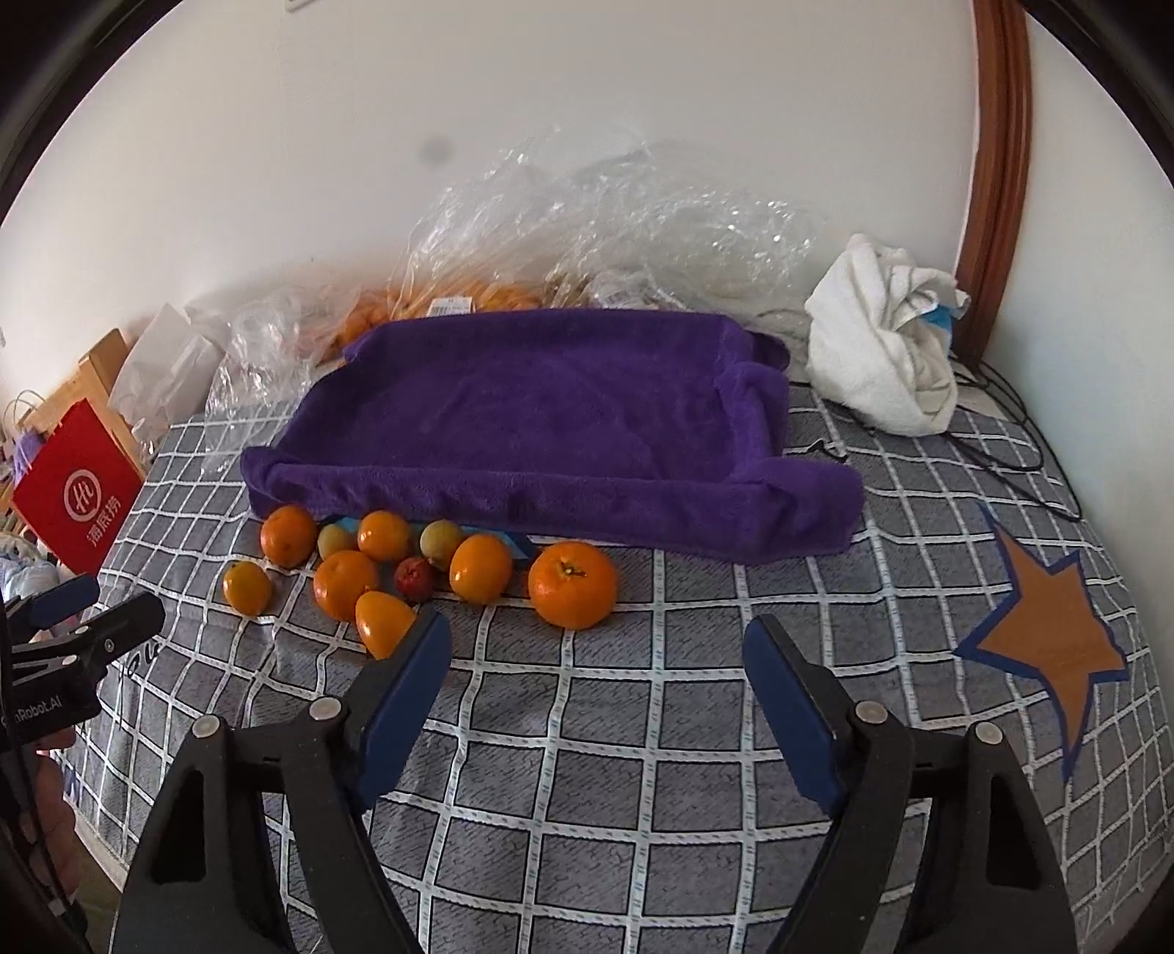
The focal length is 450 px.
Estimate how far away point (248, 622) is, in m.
0.213
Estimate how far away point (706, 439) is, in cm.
29.3
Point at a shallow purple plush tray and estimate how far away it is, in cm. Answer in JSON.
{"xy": [528, 411], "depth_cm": 32.3}
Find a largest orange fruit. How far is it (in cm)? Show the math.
Pixel: (572, 583)
Endpoints: (526, 585), (618, 585)
Apparent span = 618 − 526 = 92 px
True span ≈ 4.2 cm
Depth = focal length × true span ÷ apparent span = 450 × 4.2 ÷ 92 = 20.5 cm
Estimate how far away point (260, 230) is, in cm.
41.5
